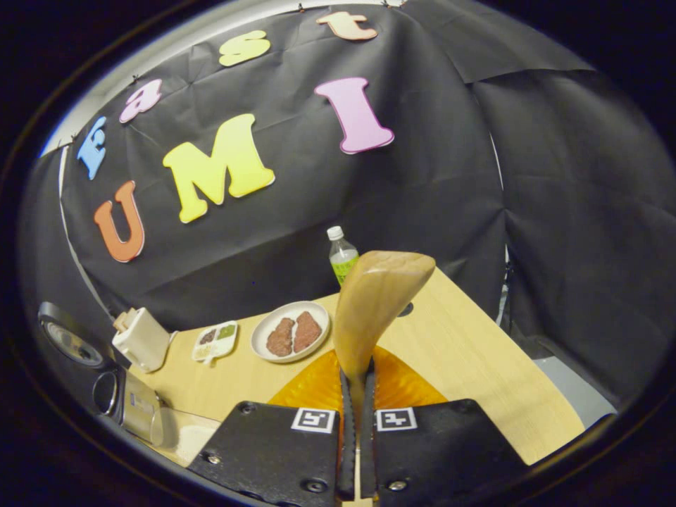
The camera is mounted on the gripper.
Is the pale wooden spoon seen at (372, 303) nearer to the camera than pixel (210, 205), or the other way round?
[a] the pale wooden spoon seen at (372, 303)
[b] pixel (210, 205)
a
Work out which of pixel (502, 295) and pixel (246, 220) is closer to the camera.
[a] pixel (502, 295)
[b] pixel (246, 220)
b
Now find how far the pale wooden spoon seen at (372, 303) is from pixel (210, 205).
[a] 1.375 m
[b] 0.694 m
b
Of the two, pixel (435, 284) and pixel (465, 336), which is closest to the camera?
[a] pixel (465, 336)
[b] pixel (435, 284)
a
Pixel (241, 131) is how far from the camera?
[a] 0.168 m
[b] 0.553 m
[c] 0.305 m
b
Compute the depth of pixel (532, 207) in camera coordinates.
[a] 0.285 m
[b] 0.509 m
b
